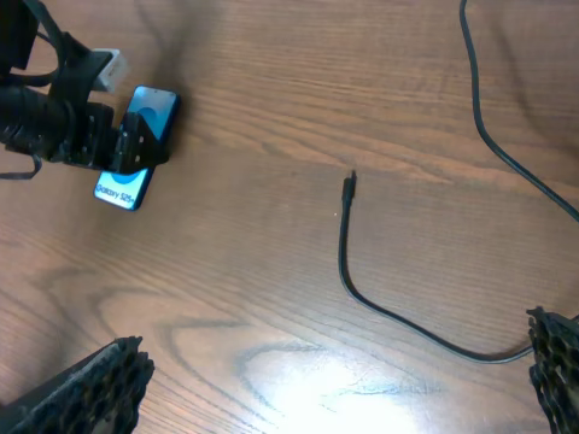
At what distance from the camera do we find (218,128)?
47.0 cm

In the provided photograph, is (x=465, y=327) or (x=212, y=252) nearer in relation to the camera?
(x=465, y=327)

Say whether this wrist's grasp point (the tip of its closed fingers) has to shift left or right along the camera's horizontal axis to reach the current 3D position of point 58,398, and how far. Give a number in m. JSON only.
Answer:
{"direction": "left", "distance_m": 0.048}

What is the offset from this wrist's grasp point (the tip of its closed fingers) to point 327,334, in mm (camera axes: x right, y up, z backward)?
(29, -78, -278)

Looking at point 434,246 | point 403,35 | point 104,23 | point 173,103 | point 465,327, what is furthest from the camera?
point 104,23

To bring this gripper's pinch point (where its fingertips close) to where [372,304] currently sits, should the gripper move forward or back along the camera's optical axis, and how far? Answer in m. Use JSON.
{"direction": "forward", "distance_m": 0.266}

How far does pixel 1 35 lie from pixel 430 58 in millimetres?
377

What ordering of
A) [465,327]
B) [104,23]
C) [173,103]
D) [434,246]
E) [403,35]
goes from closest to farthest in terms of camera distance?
[465,327]
[434,246]
[403,35]
[173,103]
[104,23]

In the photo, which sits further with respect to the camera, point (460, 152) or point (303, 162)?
point (303, 162)

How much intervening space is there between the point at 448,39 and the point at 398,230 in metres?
0.203

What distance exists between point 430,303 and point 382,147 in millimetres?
157

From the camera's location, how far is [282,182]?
423mm

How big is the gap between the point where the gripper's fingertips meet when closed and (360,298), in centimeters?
28.1

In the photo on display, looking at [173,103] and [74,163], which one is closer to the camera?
[74,163]

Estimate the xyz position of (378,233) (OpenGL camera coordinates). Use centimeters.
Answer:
(8.6, -1.6, -37.2)

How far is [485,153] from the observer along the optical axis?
1.138 feet

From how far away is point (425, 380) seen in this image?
331mm

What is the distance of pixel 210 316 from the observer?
42.7cm

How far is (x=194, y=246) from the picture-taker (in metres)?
0.451

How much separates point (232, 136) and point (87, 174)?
21.8 centimetres

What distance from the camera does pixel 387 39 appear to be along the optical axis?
408mm

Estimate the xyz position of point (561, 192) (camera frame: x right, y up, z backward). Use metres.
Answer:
(0.235, 0.021, -0.317)

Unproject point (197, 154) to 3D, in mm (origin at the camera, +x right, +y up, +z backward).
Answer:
(-108, 74, -475)

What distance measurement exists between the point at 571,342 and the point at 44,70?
73.4 centimetres

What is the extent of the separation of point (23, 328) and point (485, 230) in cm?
56.4

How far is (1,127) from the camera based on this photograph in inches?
13.81

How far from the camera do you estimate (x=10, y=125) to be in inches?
13.94
